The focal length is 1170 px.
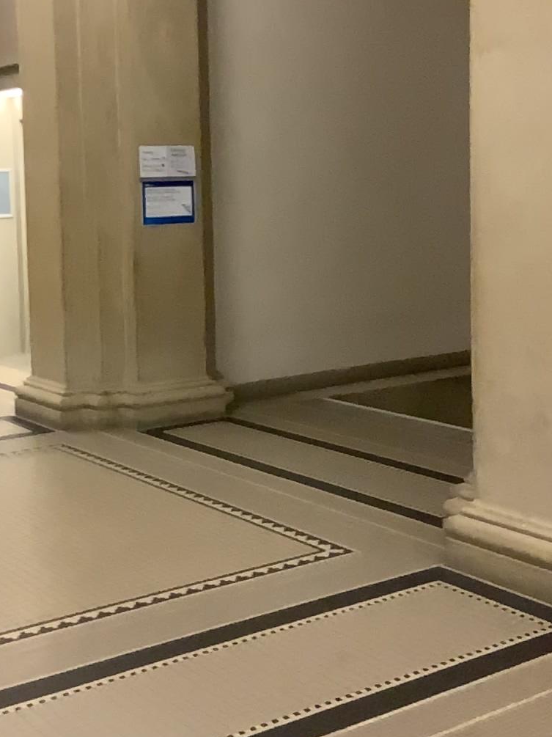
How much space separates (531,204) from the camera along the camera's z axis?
14.3 feet

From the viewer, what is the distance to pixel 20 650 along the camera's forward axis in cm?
394

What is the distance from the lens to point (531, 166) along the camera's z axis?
14.2ft

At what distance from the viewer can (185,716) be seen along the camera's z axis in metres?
3.47

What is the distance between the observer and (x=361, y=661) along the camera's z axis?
3862 mm

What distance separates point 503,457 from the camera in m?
4.64

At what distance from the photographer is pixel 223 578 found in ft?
15.1

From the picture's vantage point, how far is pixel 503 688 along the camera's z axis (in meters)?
3.65

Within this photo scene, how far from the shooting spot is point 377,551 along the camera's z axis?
489 centimetres
